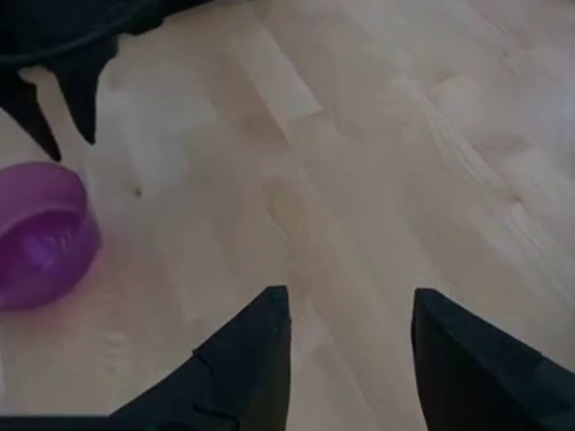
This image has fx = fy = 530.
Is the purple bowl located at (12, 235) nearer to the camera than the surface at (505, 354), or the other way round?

The surface at (505, 354)

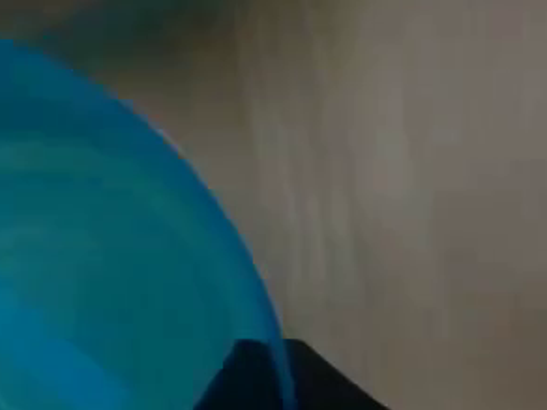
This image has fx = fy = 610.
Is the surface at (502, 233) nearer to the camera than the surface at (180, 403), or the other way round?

The surface at (180, 403)

